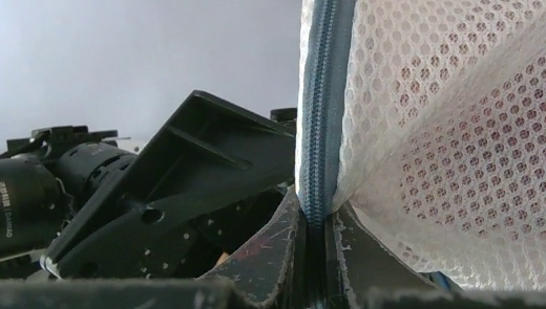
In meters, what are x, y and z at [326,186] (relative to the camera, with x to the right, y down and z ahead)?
(0.013, 0.008, 0.110)

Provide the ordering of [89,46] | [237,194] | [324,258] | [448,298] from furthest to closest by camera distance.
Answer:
[89,46], [237,194], [324,258], [448,298]

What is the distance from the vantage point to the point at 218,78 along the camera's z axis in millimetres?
821

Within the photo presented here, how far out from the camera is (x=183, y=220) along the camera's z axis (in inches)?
7.87

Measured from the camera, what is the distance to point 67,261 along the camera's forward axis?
19.1 centimetres

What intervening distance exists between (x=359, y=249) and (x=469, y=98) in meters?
0.06

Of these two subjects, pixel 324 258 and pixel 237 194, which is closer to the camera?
pixel 324 258

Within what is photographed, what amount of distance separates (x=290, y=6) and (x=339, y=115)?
0.69m

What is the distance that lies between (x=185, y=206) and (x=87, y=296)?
6.47 inches

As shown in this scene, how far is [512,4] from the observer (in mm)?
115

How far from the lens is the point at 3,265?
0.26 m

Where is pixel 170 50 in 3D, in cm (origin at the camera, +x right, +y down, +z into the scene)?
(-16.6, -17.3, 77.0)

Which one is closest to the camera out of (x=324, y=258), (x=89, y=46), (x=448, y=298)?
(x=448, y=298)

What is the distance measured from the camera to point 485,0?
0.12 metres

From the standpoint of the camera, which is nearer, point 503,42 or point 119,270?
point 503,42

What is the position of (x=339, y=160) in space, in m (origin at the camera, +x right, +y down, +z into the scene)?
(0.016, 0.001, 0.109)

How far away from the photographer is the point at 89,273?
0.649 feet

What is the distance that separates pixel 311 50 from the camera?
4.32 inches

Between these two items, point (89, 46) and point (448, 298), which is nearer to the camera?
point (448, 298)

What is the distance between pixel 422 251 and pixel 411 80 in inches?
2.22

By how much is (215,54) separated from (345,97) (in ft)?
2.33

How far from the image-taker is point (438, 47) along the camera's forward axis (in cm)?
11.0

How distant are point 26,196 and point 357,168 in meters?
0.21
